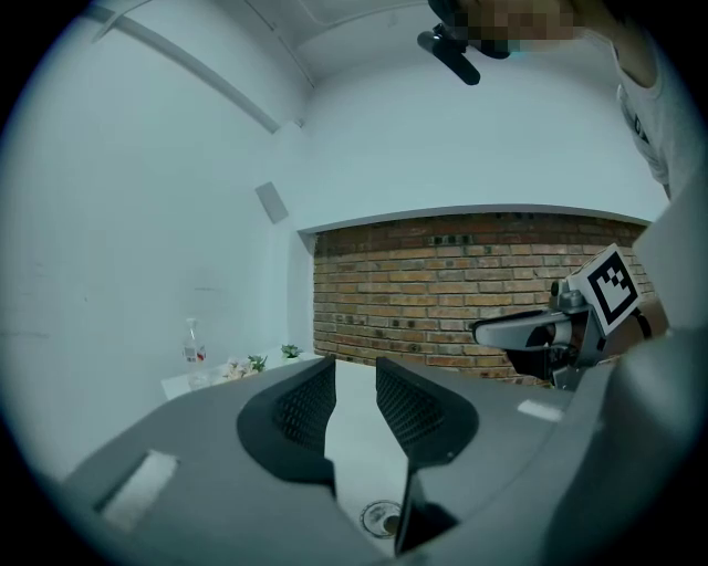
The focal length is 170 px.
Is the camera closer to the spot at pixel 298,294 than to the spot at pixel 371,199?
no
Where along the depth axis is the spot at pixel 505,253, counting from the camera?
61.1 cm
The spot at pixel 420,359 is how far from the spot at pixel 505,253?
64.7 cm
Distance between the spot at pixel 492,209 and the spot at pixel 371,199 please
55.1 cm
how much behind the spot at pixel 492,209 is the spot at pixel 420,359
17.6 cm
